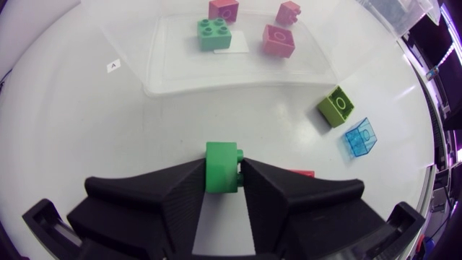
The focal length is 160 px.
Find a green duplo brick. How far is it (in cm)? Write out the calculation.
Location: (221, 162)
Edge pixels: (224, 142), (224, 193)
Span in the image = 193 - 142 = 51 px
Physical span ≈ 3.3 cm
Depth = focal length × physical span / span in the image = 160 × 3.3 / 51 = 10.4 cm
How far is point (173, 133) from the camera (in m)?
0.132
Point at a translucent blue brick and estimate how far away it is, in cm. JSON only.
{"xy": [361, 136], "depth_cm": 12.6}
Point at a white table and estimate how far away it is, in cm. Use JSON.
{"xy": [86, 130], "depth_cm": 12.2}
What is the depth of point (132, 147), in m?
0.123
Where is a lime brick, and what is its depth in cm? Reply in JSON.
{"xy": [337, 106], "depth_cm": 13.6}
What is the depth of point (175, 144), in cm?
12.8
